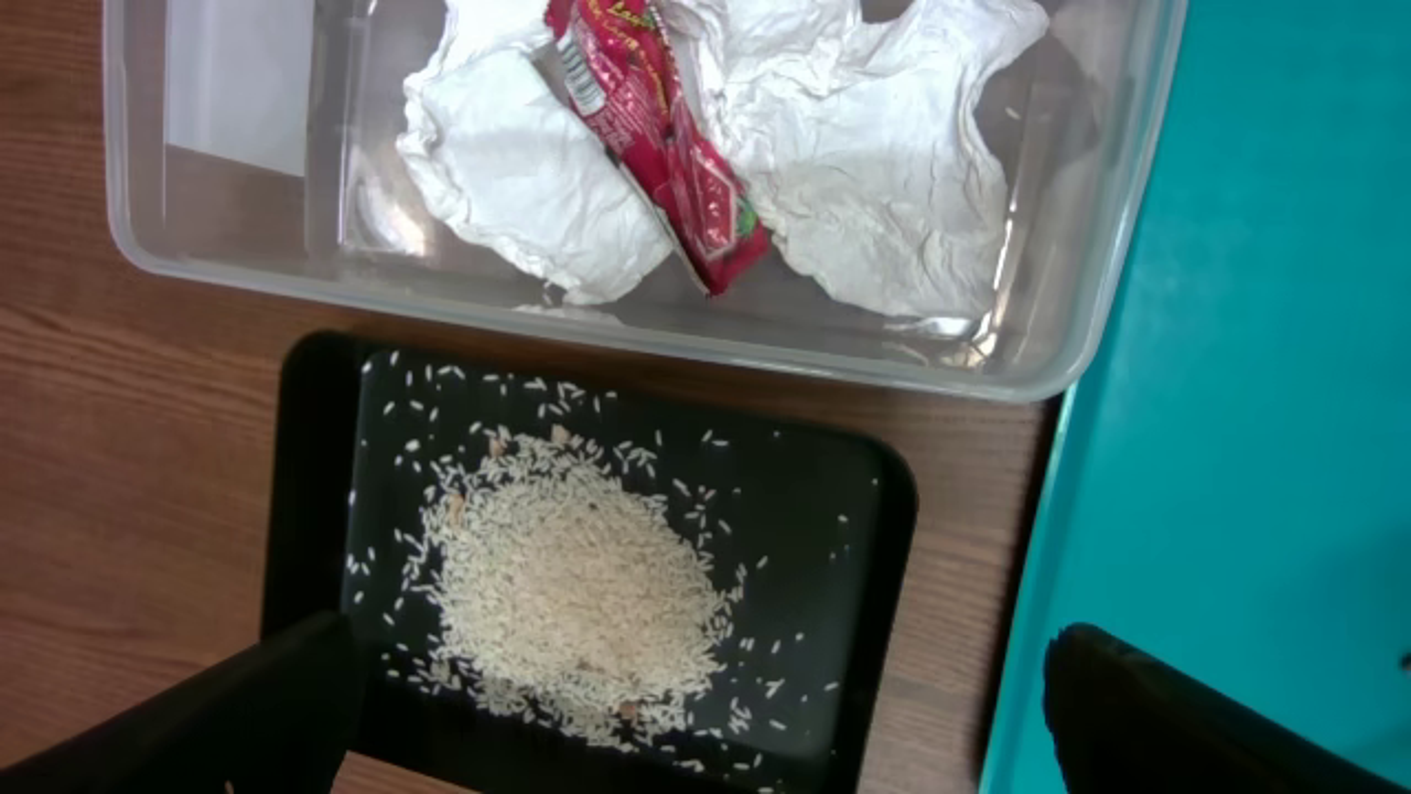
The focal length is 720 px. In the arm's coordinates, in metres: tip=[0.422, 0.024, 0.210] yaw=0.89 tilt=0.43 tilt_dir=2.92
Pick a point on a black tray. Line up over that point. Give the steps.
Black tray: at (810, 475)
Spot straight below the gripper: (805, 441)
Error right in the image ≈ 0.002 m
Error up in the image ≈ -0.014 m
Image right, in the arm's axes = (cos(yaw), sin(yaw)) = (cos(0.89), sin(0.89)) = (0.629, 0.777)
Image up, in the arm's axes = (-sin(yaw), cos(yaw)) = (-0.777, 0.629)
Move = error right × image right + error up × image up = 0.002 × (0.629, 0.777) + (-0.014) × (-0.777, 0.629) = (0.012, -0.007) m
New position = tip + move = (0.422, 0.024) + (0.012, -0.007) = (0.434, 0.017) m
Length of the move = √(0.012² + (-0.007)²) = 0.014 m
Lined up before the move (within 0.02 m)? 0.014 < 0.02, so yes
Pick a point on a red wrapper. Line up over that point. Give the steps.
Red wrapper: at (614, 51)
Spot straight below the gripper: (805, 441)
Error right in the image ≈ -0.072 m
Error up in the image ≈ 0.150 m
Image right, in the arm's axes = (cos(yaw), sin(yaw)) = (cos(0.89), sin(0.89)) = (0.629, 0.777)
Image up, in the arm's axes = (-sin(yaw), cos(yaw)) = (-0.777, 0.629)
Move = error right × image right + error up × image up = -0.072 × (0.629, 0.777) + 0.150 × (-0.777, 0.629) = (-0.162, 0.038) m
New position = tip + move = (0.422, 0.024) + (-0.162, 0.038) = (0.260, 0.062) m
Length of the move = √((-0.162)² + 0.038²) = 0.166 m
Lined up before the move (within 0.02 m)? 0.166 ≥ 0.02, so no
